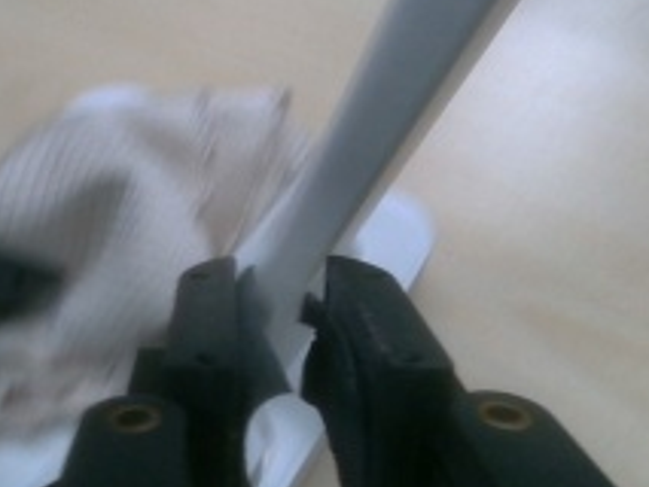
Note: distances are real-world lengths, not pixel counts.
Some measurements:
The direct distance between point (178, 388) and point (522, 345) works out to 13.1 cm.
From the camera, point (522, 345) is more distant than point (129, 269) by 4.9 cm.
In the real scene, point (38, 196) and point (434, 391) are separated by 9.7 cm, point to point.
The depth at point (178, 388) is 7.1 cm.
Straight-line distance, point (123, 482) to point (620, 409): 15.0 cm.
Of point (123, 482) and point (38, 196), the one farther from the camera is point (38, 196).
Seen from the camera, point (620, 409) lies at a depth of 17.6 cm.
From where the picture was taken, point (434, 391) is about 7.4 cm away.
